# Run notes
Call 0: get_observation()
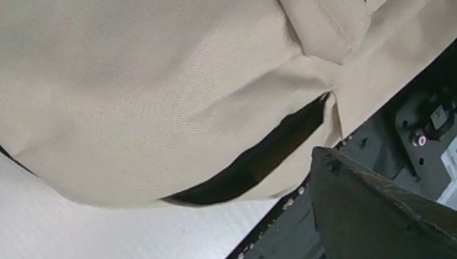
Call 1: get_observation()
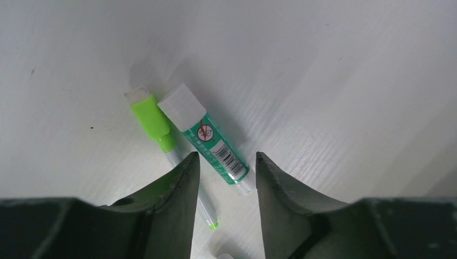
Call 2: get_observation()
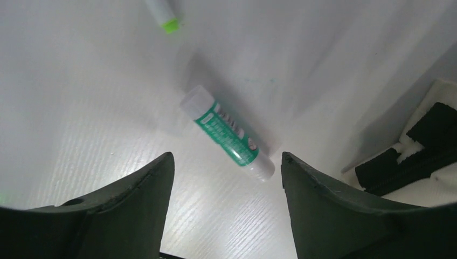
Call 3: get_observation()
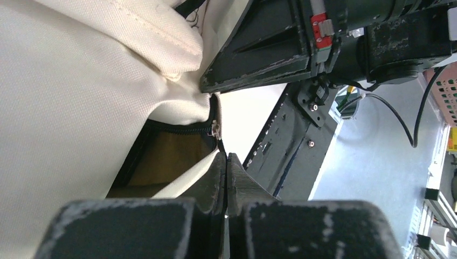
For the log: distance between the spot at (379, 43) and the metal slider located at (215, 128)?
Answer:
About 234 millimeters.
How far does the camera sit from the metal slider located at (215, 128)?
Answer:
About 173 millimeters.
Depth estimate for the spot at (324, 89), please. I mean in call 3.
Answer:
About 356 millimeters.
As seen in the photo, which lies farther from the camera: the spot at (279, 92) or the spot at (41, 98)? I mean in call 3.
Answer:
The spot at (279, 92).
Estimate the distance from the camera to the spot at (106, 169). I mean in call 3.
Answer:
About 135 millimeters.
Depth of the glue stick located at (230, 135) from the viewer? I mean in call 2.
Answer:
About 148 millimeters.
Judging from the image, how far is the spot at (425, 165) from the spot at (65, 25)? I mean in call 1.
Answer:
About 275 millimeters.
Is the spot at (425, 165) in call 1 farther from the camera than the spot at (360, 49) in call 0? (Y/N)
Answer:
N.
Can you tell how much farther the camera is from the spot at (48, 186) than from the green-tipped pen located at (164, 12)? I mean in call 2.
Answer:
About 56 millimeters.
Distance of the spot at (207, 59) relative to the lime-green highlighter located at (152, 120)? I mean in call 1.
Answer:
About 48 millimeters.
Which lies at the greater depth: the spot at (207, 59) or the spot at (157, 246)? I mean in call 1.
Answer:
The spot at (207, 59).
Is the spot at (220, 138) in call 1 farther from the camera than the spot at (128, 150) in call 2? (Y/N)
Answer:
N.
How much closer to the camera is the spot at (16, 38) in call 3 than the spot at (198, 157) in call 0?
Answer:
152 millimeters.
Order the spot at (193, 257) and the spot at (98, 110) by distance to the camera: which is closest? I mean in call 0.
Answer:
The spot at (98, 110).
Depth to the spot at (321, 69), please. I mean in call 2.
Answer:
About 149 millimeters.
